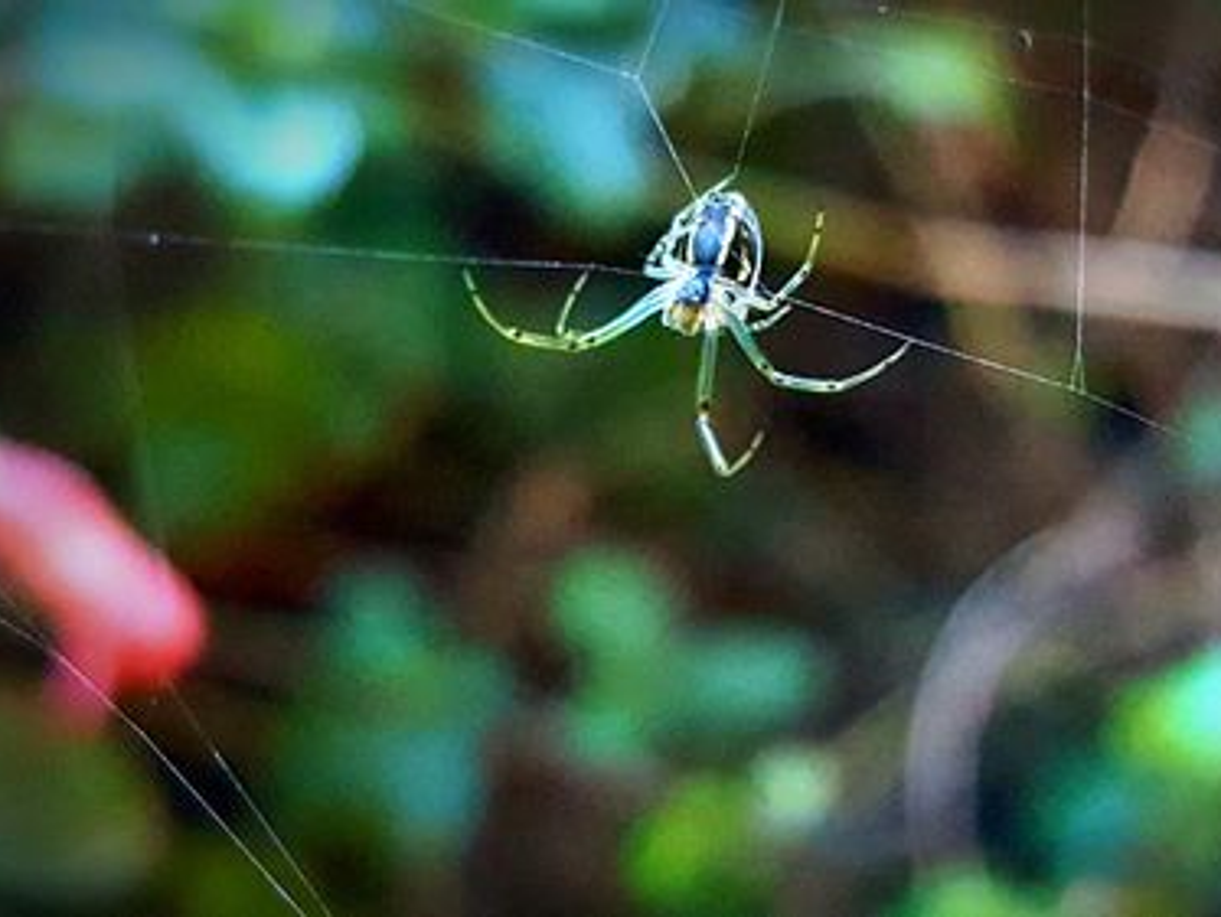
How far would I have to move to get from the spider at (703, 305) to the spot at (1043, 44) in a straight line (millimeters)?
29 millimeters or so.

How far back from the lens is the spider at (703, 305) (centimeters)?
That's 16.0 centimeters.

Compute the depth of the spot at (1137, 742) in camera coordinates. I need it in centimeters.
16.1 centimeters or so.

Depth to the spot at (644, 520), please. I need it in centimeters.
17.8 centimeters, roughly.

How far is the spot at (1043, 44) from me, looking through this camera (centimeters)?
The spot at (1043, 44) sits about 18.2 centimeters away.

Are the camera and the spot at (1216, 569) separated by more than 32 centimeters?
No

